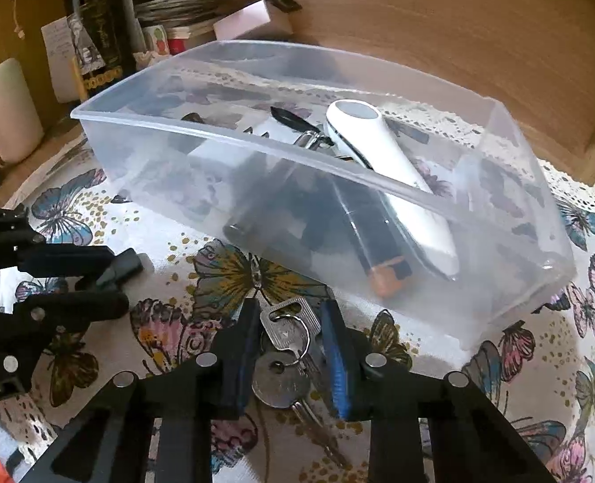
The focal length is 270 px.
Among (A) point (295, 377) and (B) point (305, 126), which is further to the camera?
(B) point (305, 126)

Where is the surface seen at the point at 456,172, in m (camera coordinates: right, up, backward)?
(0.136, 0.059, -0.202)

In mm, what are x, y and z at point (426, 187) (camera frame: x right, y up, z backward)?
(77, 32, -149)

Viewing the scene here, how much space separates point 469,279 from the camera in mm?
85

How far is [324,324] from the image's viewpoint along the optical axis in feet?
0.352

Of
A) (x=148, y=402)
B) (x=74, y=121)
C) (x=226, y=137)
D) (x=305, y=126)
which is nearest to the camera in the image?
(x=148, y=402)

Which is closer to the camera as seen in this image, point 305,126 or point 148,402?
point 148,402

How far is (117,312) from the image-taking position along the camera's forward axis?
110 mm

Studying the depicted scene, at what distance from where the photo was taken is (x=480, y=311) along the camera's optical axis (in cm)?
9.5

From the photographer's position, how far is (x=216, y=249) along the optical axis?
0.145 metres

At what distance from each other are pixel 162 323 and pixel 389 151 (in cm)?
16.0

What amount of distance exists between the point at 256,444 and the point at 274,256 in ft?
0.292

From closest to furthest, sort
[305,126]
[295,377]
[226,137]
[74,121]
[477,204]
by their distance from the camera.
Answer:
[226,137] → [295,377] → [477,204] → [305,126] → [74,121]

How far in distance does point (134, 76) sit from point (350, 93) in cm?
19.7

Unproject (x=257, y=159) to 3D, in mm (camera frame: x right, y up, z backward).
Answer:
(-13, 27, -88)

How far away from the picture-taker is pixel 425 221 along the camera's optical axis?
0.250ft

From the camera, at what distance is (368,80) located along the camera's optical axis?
189mm

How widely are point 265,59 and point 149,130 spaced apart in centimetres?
16.2

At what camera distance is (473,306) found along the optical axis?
3.73 inches

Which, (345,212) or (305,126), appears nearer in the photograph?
(345,212)

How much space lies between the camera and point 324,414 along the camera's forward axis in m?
0.097

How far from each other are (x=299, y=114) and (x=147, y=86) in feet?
0.460

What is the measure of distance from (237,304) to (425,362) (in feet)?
0.313
